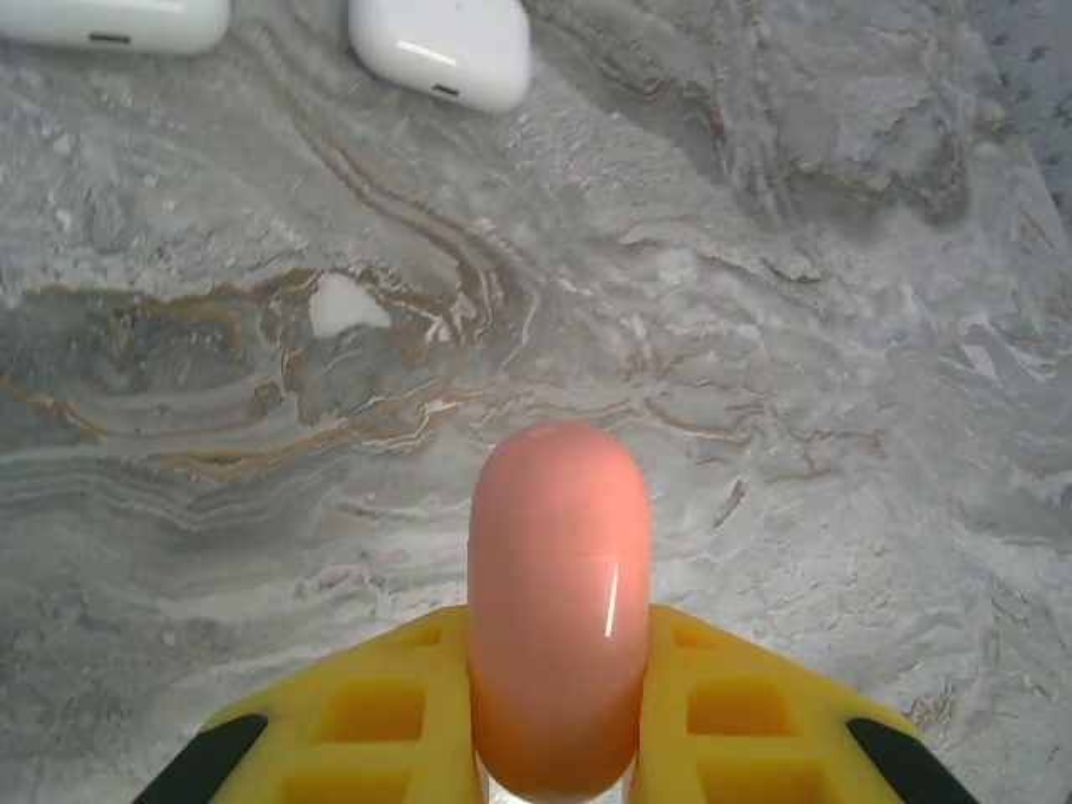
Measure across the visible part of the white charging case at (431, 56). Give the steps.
Real size ≈ 5.4 cm
Opposite edges: (359, 56), (528, 56)
Size in the image = 528 - 359 = 169 px
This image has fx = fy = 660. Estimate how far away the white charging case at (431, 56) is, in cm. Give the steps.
Depth = focal length × real size / size in the image = 660 × 5.4 / 169 = 21.1 cm
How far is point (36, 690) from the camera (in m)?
0.125
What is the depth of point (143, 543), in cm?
14.0
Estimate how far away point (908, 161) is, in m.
0.392
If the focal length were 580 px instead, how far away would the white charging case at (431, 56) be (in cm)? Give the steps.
Depth = focal length × real size / size in the image = 580 × 5.4 / 169 = 18.5 cm
